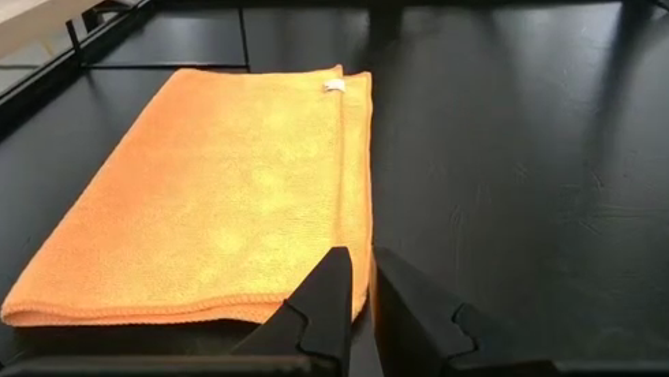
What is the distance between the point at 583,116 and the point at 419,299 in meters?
0.369

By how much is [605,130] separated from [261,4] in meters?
0.513

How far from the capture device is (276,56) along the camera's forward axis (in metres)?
0.510

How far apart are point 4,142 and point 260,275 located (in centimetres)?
30.8

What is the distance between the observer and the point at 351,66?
478 mm

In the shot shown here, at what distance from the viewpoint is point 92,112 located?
419mm

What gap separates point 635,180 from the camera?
308 mm

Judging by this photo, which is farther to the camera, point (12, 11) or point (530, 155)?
point (530, 155)

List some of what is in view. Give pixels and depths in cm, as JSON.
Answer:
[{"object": "black table", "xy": [563, 148], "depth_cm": 34.3}]

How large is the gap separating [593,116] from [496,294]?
0.226m

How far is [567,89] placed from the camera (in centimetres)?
41.8

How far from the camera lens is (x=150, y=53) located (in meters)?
0.536

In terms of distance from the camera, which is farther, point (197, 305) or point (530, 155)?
point (530, 155)

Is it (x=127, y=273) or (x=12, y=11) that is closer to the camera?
(x=12, y=11)

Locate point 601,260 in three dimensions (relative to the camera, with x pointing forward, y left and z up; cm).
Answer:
(25.3, -15.1, -4.1)

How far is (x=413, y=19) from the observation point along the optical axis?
0.588 m

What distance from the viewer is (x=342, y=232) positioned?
0.848 feet

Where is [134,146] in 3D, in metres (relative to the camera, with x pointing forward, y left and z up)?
(0.349, 0.161, 0.033)
